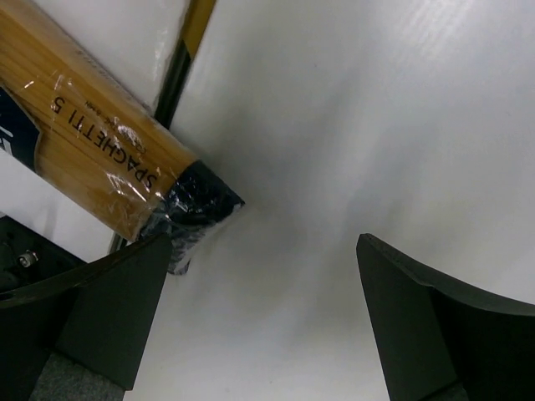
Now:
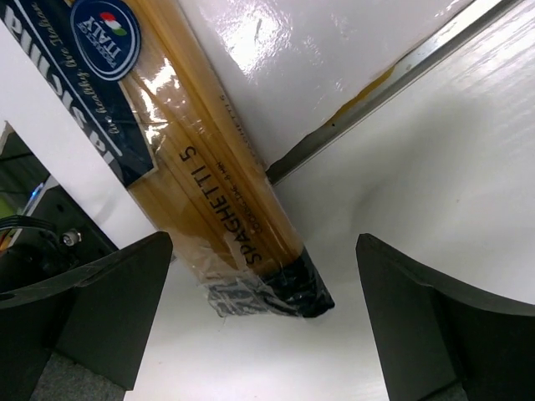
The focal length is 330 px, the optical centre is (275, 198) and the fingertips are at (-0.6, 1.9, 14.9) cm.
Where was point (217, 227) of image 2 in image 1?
[110, 164]
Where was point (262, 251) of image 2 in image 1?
[154, 170]
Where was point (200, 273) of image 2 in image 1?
[124, 226]
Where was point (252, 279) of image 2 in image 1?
[159, 204]
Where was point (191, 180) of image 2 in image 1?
[70, 129]
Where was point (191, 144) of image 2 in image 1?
[57, 95]
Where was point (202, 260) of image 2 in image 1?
[117, 208]
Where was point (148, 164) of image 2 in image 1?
[35, 133]
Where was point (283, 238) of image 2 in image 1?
[170, 152]
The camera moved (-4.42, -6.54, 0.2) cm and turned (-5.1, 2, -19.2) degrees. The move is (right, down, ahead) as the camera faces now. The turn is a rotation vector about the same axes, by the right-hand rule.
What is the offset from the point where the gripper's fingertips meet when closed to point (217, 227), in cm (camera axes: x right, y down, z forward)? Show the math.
In image 1: (110, 164)
Lens distortion: small
Corrected for the turn = (110, 164) rotated by (5.1, -2, 19.2) degrees = (118, 77)
Disparity in y = 77 - 227 = -150 px
Pixels from centre = 77 - 198 = -121 px
Depth = (focal length · move down - pixels from centre · move ahead) / disparity = (330 · (-6.54) - (-121) · 0.2) / (-150) = (-2158.2 - (-24.2)) / (-150) = -2134 / (-150) = 14.2 cm
Right of the camera = (x - centre x) · depth / focal length = (217 - 275) · 14.2 / 330 = -2.5 cm
Down from the camera = (y - centre y) · depth / focal length = (227 - 198) · 14.2 / 330 = 1.2 cm
Offset = (right, down, depth) - fingertips = (-2.5, 1.2, 14.2) - (-0.6, 1.9, 14.9) = (-1.9, -0.7, -0.7) cm
Between the fingers? yes
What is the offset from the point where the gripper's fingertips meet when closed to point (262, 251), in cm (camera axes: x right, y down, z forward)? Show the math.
In image 1: (154, 170)
Lens distortion: small
Corrected for the turn = (154, 170) rotated by (5.1, -2, 19.2) degrees = (160, 99)
Disparity in y = 99 - 251 = -152 px
Pixels from centre = 99 - 198 = -99 px
Depth = (focal length · move down - pixels from centre · move ahead) / disparity = (330 · (-6.54) - (-99) · 0.2) / (-152) = (-2158.2 - (-19.8)) / (-152) = -2138.4 / (-152) = 14.1 cm
Right of the camera = (x - centre x) · depth / focal length = (262 - 275) · 14.1 / 330 = -0.6 cm
Down from the camera = (y - centre y) · depth / focal length = (251 - 198) · 14.1 / 330 = 2.3 cm
Offset = (right, down, depth) - fingertips = (-0.6, 2.3, 14.1) - (-0.6, 1.9, 14.9) = (0.0, 0.4, -0.8) cm
Between the fingers? yes
